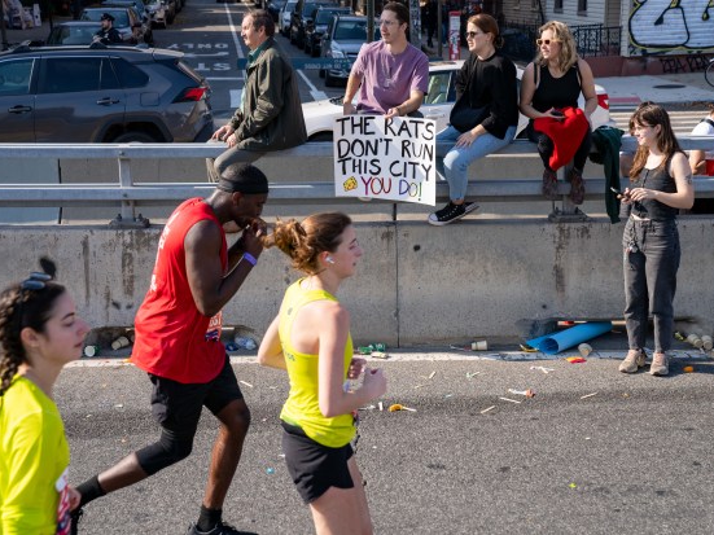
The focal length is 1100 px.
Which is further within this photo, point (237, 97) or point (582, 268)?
point (237, 97)

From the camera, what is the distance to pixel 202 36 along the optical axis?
45691mm

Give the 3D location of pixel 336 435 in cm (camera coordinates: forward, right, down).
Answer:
(395, -7, 60)

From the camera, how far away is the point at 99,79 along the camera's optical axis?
1480 cm

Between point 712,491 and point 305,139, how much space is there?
12.2ft

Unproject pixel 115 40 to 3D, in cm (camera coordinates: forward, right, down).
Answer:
(2264, -495, -465)

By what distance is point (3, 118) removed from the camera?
48.2ft

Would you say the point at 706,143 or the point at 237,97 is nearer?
the point at 706,143

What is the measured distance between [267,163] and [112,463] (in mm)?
3727

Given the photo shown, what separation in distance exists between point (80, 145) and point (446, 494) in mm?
3895

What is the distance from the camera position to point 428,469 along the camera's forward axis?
576 centimetres

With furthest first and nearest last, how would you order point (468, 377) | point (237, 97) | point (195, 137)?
point (237, 97)
point (195, 137)
point (468, 377)

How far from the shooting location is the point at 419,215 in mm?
9066

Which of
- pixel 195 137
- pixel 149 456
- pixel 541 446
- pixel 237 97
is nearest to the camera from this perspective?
pixel 149 456

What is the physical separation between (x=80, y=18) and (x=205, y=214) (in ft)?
97.2

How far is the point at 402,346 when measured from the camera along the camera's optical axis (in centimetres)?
783

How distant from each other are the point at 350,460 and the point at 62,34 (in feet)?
76.5

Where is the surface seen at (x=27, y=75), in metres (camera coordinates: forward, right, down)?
(14.80, -4.41, -2.57)

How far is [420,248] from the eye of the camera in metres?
7.78

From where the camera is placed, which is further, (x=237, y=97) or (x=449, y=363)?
(x=237, y=97)

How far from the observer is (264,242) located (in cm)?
444

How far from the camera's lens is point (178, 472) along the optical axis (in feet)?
18.8

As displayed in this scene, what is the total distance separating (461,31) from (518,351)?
30.8 metres
